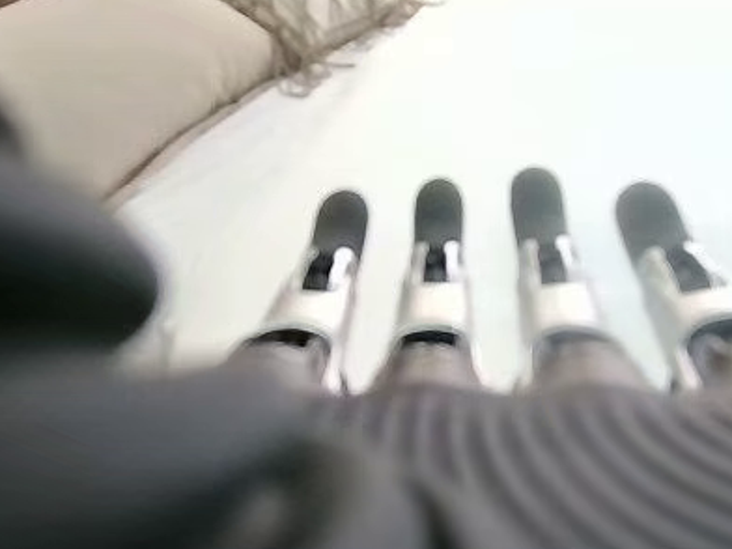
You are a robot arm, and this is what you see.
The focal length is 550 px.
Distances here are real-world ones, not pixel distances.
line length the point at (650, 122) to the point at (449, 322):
37 centimeters
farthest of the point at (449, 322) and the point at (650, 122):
The point at (650, 122)
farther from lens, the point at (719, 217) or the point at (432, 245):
The point at (719, 217)
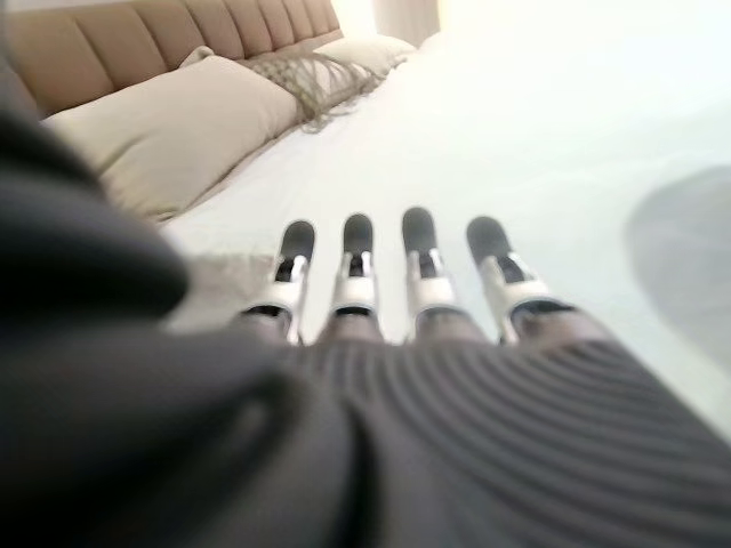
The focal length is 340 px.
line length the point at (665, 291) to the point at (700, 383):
5 centimeters
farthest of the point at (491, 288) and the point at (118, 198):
The point at (118, 198)
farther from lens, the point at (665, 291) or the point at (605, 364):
The point at (665, 291)
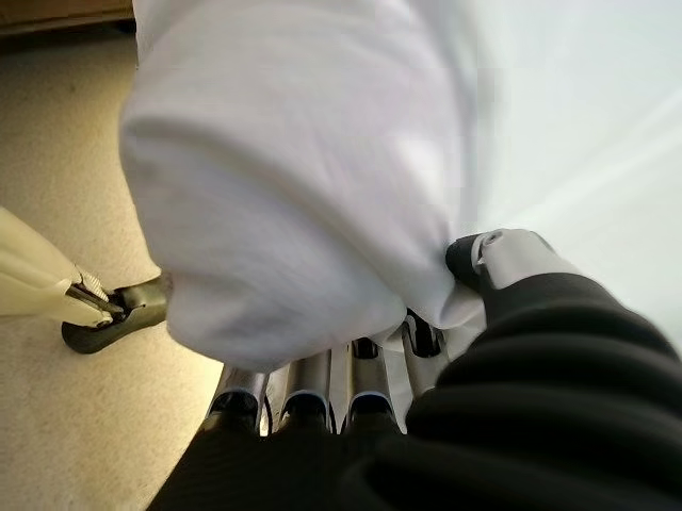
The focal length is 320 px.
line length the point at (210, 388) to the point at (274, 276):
34 centimeters
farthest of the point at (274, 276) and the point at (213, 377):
The point at (213, 377)
